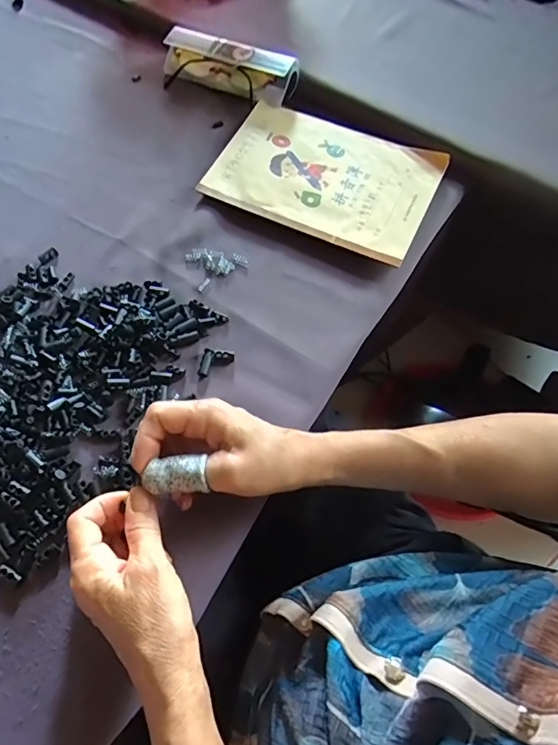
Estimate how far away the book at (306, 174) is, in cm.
47.4
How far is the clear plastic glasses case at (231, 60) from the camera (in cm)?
53.2
